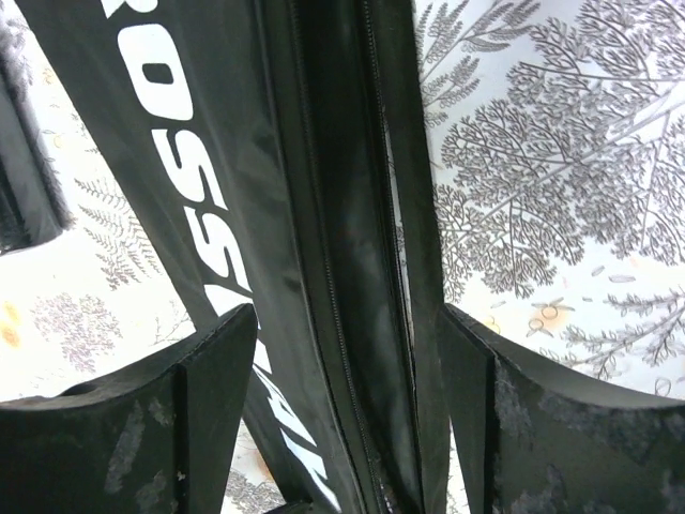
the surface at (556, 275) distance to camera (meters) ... 0.187
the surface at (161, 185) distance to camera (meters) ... 0.247
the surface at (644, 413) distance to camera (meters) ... 0.045
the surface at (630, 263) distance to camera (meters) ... 0.173
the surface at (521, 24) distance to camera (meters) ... 0.156
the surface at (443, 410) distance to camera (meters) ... 0.235
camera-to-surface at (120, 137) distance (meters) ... 0.250
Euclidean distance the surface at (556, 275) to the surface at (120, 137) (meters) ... 0.252
